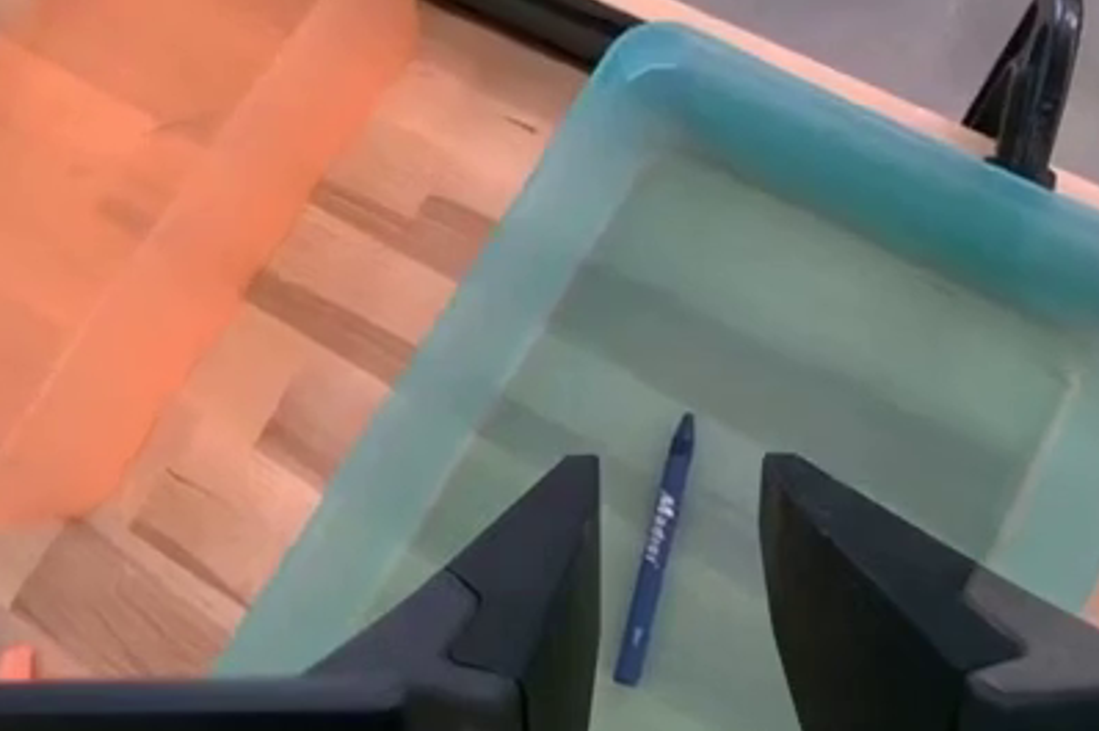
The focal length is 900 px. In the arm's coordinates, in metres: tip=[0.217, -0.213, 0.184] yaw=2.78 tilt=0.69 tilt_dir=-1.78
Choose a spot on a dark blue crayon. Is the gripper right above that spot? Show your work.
Dark blue crayon: at (650, 547)
Spot straight below the gripper: (708, 579)
Gap right in the image: about -0.019 m
Gap up in the image: about 0.010 m
Image right, in the arm's axes = (cos(yaw), sin(yaw)) = (cos(2.78), sin(2.78)) = (-0.935, 0.354)
Image up, in the arm's axes = (-sin(yaw), cos(yaw)) = (-0.354, -0.935)
Move = gap right * image right + gap up * image up = -0.019 * (-0.935, 0.354) + 0.010 * (-0.354, -0.935) = (0.014, -0.016) m
Target = tip + move = (0.217, -0.213) + (0.014, -0.016) = (0.231, -0.229) m
Distance to move = sqrt(0.014^2 + (-0.016)^2) = 0.021 m
Lined up (within 0.02 m)? 0.021 >= 0.02, so no
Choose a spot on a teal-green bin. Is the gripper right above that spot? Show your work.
Teal-green bin: at (1086, 431)
Spot straight below the gripper: (708, 579)
Gap right in the image: about 0.124 m
Gap up in the image: about 0.047 m
Image right, in the arm's axes = (cos(yaw), sin(yaw)) = (cos(2.78), sin(2.78)) = (-0.935, 0.354)
Image up, in the arm's axes = (-sin(yaw), cos(yaw)) = (-0.354, -0.935)
Move = gap right * image right + gap up * image up = 0.124 * (-0.935, 0.354) + 0.047 * (-0.354, -0.935) = (-0.133, 0.000) m
Target = tip + move = (0.217, -0.213) + (-0.133, 0.000) = (0.084, -0.213) m
Distance to move = sqrt((-0.133)^2 + 0.000^2) = 0.133 m
Lined up (within 0.02 m)? 0.133 >= 0.02, so no
